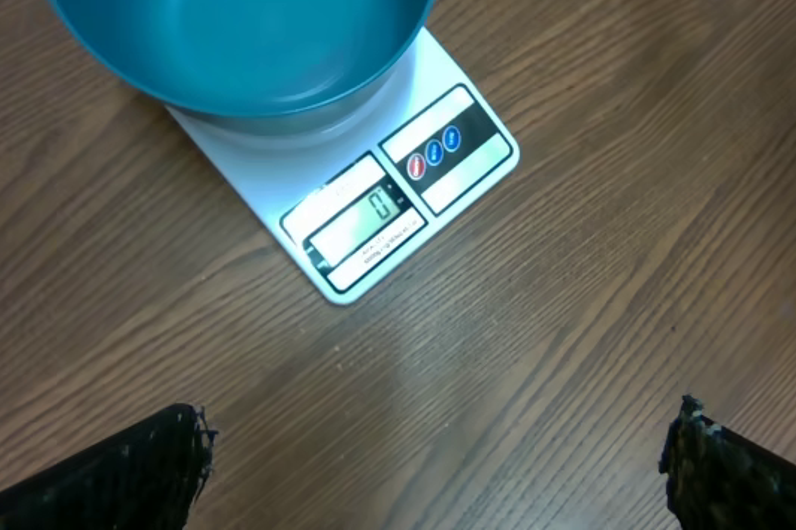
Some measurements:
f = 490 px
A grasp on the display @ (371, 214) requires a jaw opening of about 21 mm.
